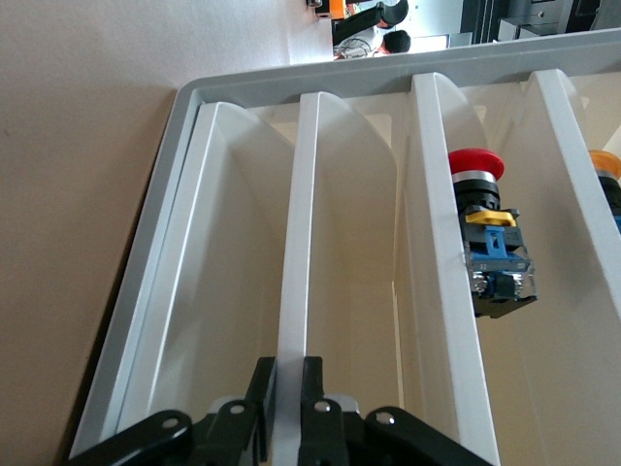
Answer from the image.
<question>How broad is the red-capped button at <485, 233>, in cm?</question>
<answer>2.7 centimeters</answer>
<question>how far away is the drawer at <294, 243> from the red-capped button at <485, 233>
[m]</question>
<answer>0.086 meters</answer>
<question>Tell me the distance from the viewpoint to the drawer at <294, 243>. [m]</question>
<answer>0.176 meters</answer>
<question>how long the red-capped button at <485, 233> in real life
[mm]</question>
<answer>80 millimeters</answer>
